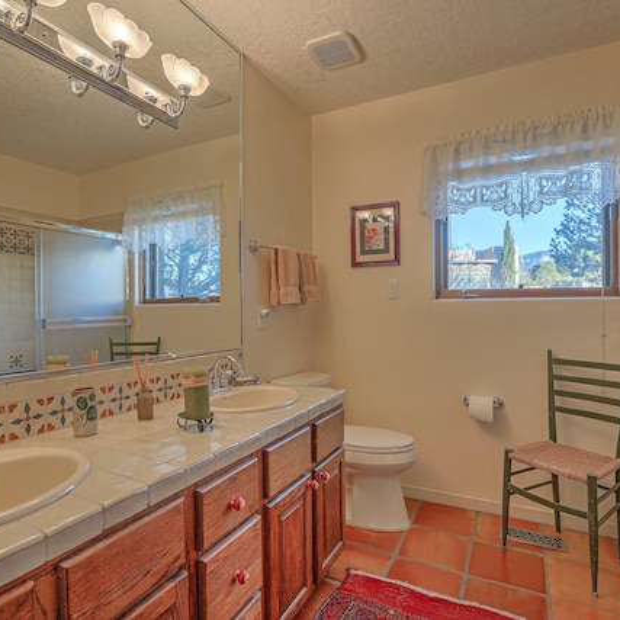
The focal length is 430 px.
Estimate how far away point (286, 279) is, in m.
2.377
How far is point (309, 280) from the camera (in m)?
2.539
